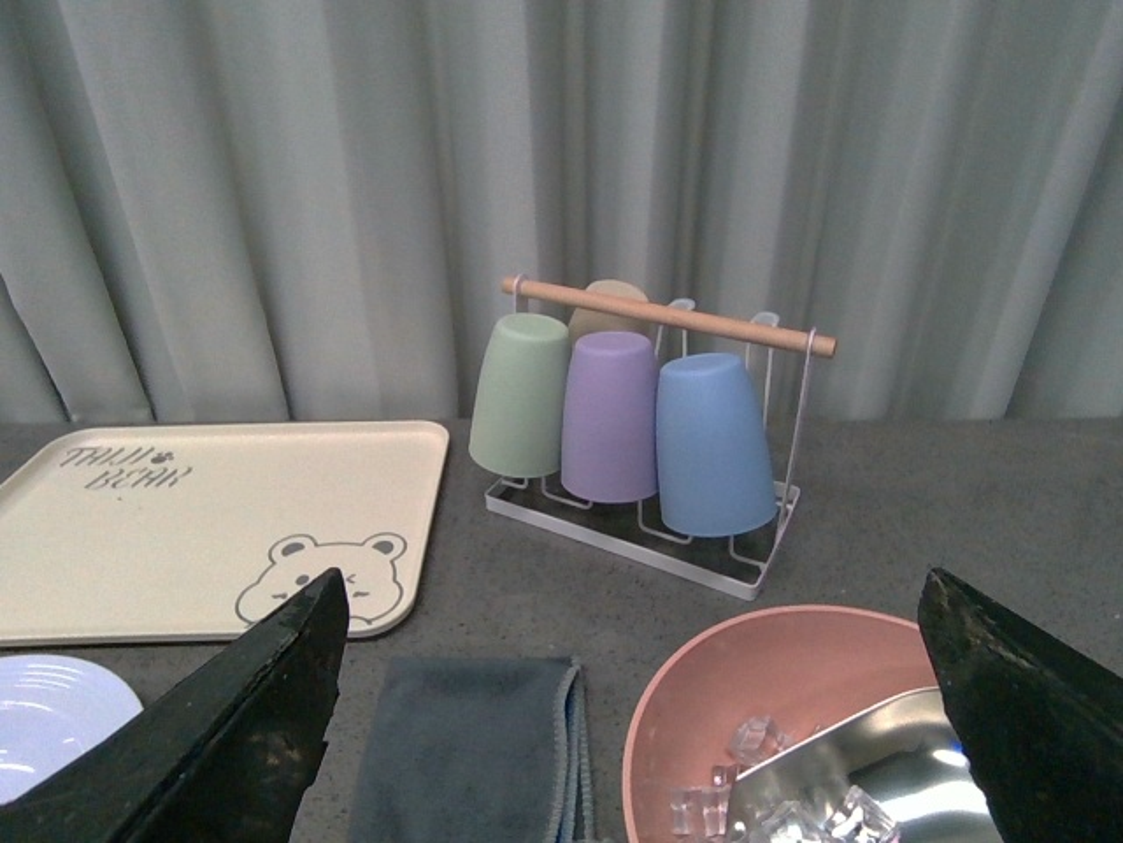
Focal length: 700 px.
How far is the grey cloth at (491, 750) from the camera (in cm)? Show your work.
True size ~ 12.1 cm
Opposite edges: (365, 750), (586, 750)
Apparent size = 586 - 365 = 221 px
Depth = focal length * true size / apparent size = 700 * 12.1 / 221 = 38.3 cm
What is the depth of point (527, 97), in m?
0.56
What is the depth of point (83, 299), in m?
0.64
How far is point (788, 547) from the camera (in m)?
0.54
